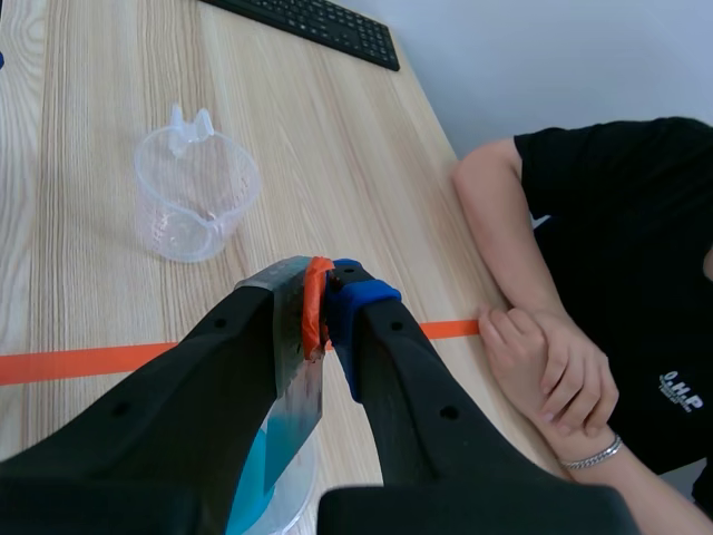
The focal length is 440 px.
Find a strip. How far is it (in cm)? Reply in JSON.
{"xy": [78, 362], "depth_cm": 30.3}
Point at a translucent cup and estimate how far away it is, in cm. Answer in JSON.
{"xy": [196, 177], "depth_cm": 39.8}
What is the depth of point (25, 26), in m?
0.432
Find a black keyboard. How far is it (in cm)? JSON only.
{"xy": [320, 21], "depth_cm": 71.2}
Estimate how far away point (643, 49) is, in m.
0.703
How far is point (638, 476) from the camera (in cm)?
44.1
